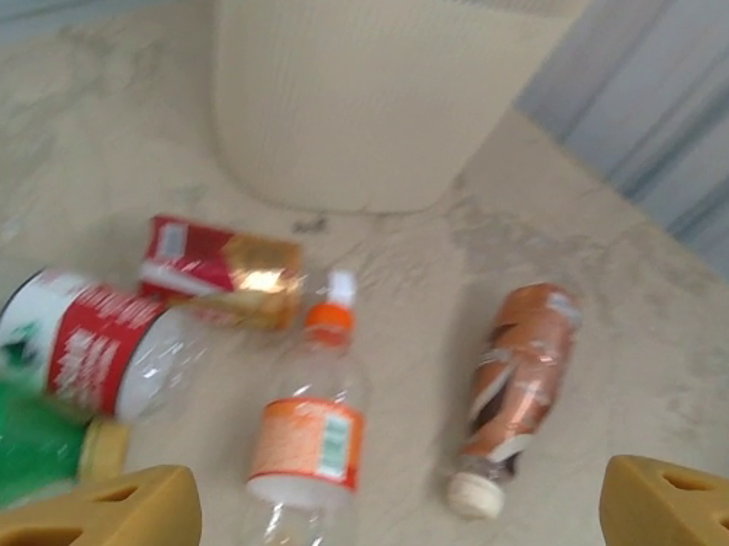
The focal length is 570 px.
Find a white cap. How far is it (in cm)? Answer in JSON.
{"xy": [475, 498], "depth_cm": 33.3}
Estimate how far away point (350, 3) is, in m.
0.289
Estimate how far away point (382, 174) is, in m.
0.418
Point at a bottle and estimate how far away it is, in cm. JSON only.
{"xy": [58, 333], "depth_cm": 26.7}
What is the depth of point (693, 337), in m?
0.527
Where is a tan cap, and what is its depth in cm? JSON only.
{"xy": [103, 452], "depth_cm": 26.5}
